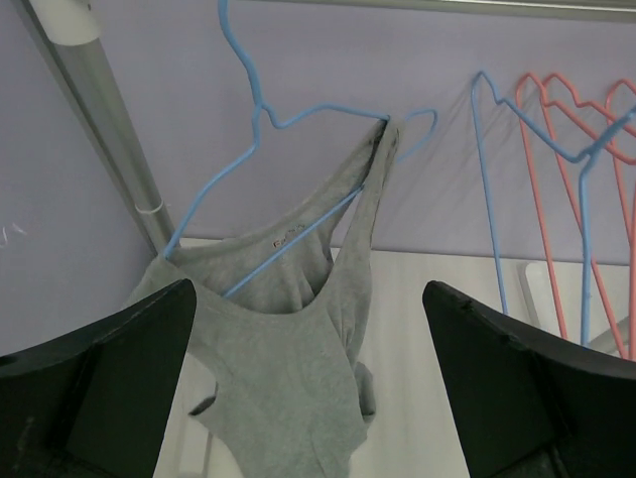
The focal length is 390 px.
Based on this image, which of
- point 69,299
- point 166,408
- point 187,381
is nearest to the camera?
point 166,408

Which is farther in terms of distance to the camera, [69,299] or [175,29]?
[69,299]

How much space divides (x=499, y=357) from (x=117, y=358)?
0.09m

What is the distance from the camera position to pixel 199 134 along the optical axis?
510 mm

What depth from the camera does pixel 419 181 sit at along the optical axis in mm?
557

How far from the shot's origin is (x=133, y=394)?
99mm

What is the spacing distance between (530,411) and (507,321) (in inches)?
1.11

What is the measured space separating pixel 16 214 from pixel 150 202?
0.17 metres

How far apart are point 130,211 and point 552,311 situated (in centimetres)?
67.8

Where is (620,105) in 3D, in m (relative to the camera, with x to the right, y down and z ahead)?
(0.338, -0.149, 0.436)

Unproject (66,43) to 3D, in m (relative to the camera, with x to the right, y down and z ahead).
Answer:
(-0.127, -0.098, 0.196)

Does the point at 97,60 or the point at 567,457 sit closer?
the point at 567,457

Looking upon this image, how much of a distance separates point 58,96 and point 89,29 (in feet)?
0.90

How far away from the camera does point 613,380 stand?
5.9 cm

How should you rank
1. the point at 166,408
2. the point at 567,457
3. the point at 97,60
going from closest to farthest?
the point at 567,457 < the point at 166,408 < the point at 97,60

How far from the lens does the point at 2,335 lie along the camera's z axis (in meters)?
0.36

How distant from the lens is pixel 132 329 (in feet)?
0.32

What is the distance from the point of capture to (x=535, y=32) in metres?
0.38

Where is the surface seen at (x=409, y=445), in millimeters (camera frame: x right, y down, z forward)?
(123, 276, 521)

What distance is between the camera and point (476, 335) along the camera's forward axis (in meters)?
0.10

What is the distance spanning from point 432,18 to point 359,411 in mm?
425

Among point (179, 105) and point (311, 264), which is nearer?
point (311, 264)

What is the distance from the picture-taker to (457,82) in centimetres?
42.8
